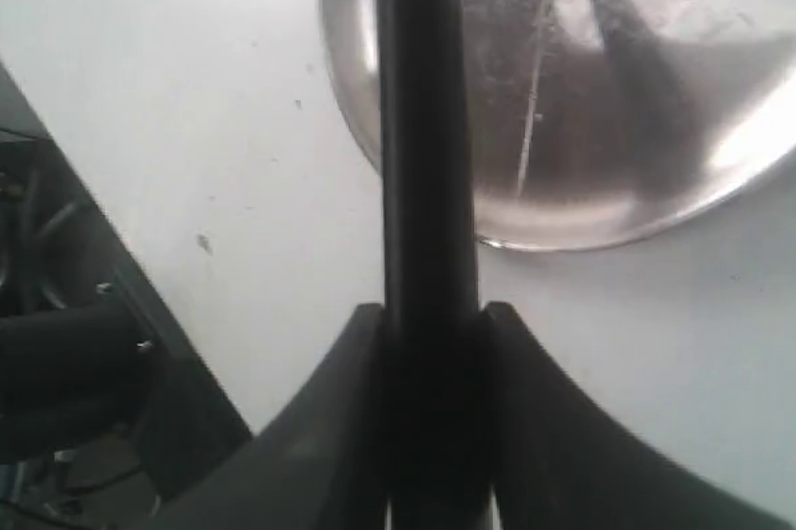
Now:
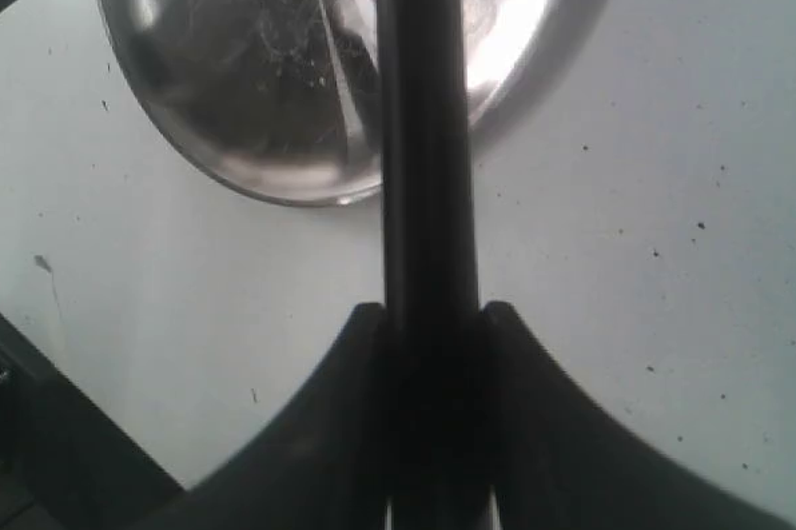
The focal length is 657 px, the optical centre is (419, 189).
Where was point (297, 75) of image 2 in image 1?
[510, 106]
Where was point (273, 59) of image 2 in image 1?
[487, 86]
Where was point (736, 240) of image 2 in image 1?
out of view
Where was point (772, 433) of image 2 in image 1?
out of view
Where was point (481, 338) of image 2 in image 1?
on the gripper
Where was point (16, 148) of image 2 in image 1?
[201, 130]
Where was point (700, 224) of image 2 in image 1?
out of view
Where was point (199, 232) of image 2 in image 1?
[369, 247]
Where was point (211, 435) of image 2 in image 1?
hidden
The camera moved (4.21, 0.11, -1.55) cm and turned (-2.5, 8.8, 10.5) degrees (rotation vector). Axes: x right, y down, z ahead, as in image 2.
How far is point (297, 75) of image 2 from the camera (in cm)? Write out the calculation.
Same point in image 1: (510, 106)
Lens distortion: small
With the camera's turn undone = (510, 106) rotated by (2.5, -8.8, -10.5) degrees = (390, 72)
Parallax in x = 390 − 297 = 93 px
Pixels from centre = 390 − 419 = -29 px
Depth = (focal length × move right − pixels from centre × move ahead) ÷ parallax = (657 × 4.21 − (-29) × (-1.55)) ÷ 93 = (2765.97 − 44.95) ÷ 93 = 2721.02 ÷ 93 = 29.3 cm
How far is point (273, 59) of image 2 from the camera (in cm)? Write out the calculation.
Same point in image 1: (487, 86)
Lens distortion: small
With the camera's turn undone = (487, 86) rotated by (2.5, -8.8, -10.5) degrees = (364, 55)
Parallax in x = 364 − 273 = 91 px
Pixels from centre = 364 − 419 = -55 px
Depth = (focal length × move right − pixels from centre × move ahead) ÷ parallax = (657 × 4.21 − (-55) × (-1.55)) ÷ 91 = (2765.97 − 85.25) ÷ 91 = 2680.72 ÷ 91 = 29.5 cm
